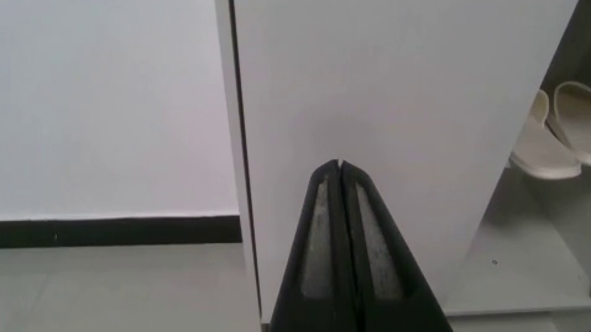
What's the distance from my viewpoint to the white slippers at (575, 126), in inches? 17.3
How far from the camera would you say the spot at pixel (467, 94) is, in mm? 290
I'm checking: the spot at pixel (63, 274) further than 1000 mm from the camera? No.
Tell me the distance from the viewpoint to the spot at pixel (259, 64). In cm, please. 26.4
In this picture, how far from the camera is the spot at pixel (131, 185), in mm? 648
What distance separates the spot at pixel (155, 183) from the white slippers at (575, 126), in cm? 57.5
